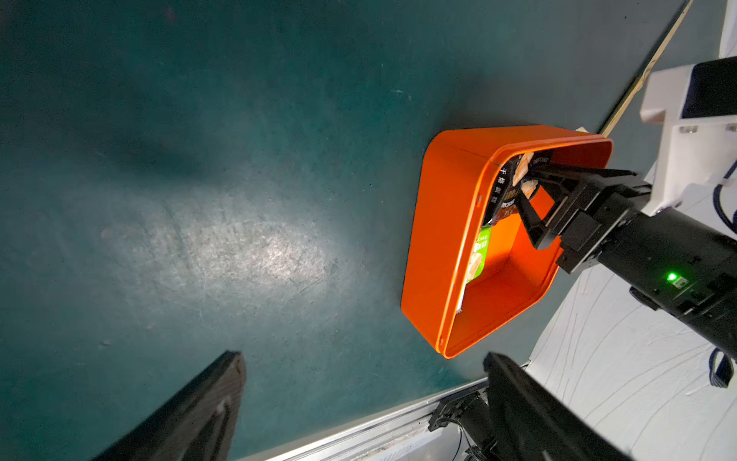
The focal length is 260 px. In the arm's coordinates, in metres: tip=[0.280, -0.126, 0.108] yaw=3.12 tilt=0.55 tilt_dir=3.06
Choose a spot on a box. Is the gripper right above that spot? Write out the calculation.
Box: at (443, 239)
Spot straight below the gripper: (287, 242)
Offset right in the picture ≈ 0.102 m
Offset up in the picture ≈ -0.010 m
Picture right, in the arm's axes = (cos(yaw), sin(yaw)) = (cos(3.12), sin(3.12)) = (-1.000, 0.022)
Picture up, in the arm's axes = (-sin(yaw), cos(yaw)) = (-0.022, -1.000)
Move = offset right × picture right + offset up × picture up = 0.102 × (-1.000, 0.022) + (-0.010) × (-0.022, -1.000) = (-0.102, 0.012) m
Goal = tip + move = (0.280, -0.126) + (-0.102, 0.012) = (0.178, -0.114) m
Distance to move = √((-0.102)² + 0.012²) = 0.103 m
Lined up (within 0.02 m)? 0.103 ≥ 0.02, so no
